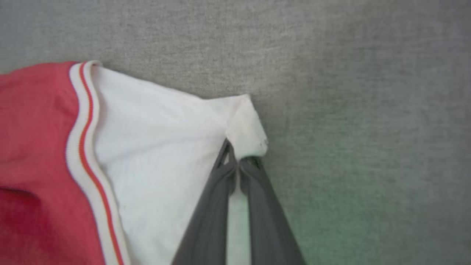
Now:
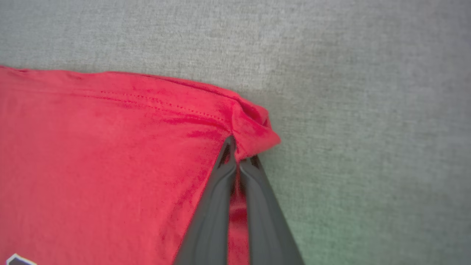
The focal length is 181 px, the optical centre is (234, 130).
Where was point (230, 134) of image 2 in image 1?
moved
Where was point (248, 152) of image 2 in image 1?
moved
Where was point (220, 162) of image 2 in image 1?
on the gripper
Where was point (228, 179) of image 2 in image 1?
on the gripper
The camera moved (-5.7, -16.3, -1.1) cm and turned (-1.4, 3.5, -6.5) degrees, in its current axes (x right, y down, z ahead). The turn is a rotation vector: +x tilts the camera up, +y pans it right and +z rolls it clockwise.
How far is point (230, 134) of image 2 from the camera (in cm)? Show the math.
In image 1: it moved, so can't triangulate
Depth by eye ~ 10.4 cm
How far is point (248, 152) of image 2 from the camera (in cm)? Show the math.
In image 1: it moved, so can't triangulate
Depth by eye ~ 8.6 cm
